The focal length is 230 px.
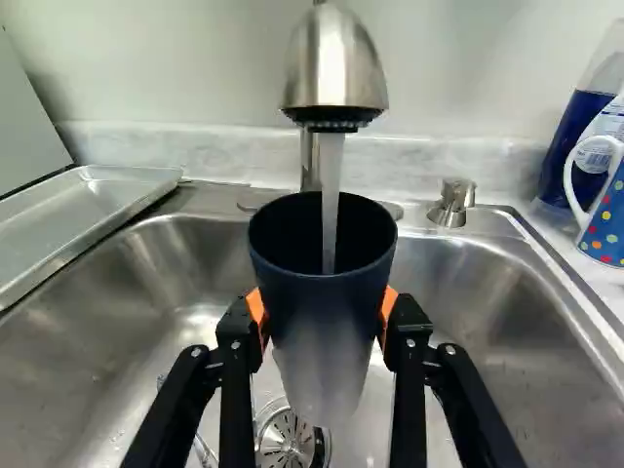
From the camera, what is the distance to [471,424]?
8.9cm

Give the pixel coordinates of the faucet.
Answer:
(334, 67)

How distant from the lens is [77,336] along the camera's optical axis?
270 mm

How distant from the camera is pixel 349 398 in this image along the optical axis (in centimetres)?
14.8

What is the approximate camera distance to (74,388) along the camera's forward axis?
26.8cm

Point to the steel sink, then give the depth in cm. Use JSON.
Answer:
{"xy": [487, 292], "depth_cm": 30.5}

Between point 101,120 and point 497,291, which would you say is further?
point 101,120

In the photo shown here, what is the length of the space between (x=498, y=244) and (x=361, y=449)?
12.71 inches

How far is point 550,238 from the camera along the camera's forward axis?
0.31 meters

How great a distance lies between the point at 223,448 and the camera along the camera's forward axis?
8.1 cm

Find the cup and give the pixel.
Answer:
[323,292]

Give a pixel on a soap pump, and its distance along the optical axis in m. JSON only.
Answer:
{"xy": [450, 202], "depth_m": 0.321}

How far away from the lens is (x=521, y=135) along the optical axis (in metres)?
0.36

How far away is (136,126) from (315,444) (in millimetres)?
594

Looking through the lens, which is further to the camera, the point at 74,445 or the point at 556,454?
the point at 74,445

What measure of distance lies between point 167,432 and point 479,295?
0.35 m

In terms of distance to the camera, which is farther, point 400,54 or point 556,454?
point 400,54

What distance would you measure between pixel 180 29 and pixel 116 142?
0.24 m

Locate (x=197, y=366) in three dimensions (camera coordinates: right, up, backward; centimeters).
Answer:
(-6.0, -5.9, -11.3)

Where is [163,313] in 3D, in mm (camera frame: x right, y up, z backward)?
(-263, -116, -387)

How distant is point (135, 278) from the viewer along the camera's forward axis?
0.33 metres
